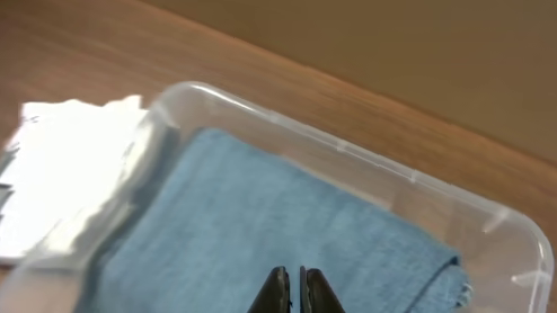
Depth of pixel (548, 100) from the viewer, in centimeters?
Roughly 30 centimeters.

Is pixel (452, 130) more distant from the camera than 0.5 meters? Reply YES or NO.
NO.

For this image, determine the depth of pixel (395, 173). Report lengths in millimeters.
Estimated at 229 millimeters.

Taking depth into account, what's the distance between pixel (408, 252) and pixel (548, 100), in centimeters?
They're about 20 centimeters apart.

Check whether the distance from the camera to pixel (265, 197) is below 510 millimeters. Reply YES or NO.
YES.

